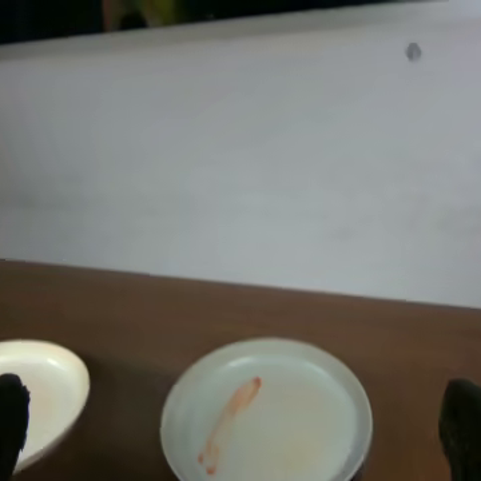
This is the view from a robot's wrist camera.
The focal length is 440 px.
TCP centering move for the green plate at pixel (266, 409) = 3 centimeters to the right; 26 centimeters down
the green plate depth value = 42 centimeters
